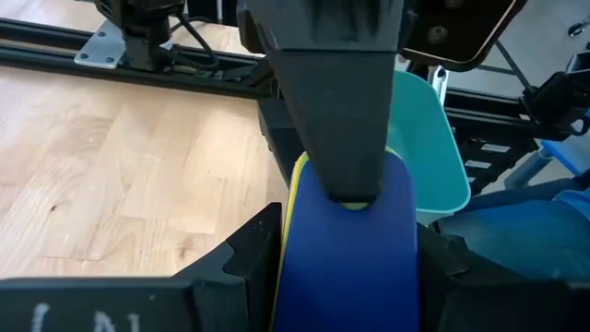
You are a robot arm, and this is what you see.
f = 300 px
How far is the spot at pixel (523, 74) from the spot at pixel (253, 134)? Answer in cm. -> 244.9 cm.
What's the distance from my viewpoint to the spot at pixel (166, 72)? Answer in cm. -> 38.1 cm.
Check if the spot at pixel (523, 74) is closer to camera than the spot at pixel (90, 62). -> No.
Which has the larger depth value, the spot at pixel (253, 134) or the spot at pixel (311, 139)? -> The spot at pixel (253, 134).
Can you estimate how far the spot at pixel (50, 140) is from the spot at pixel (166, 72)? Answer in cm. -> 14.9 cm.
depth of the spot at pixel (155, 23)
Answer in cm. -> 34.8 cm.
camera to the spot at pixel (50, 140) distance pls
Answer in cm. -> 31.8 cm.
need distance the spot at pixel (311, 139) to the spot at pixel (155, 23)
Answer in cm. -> 36.8 cm.
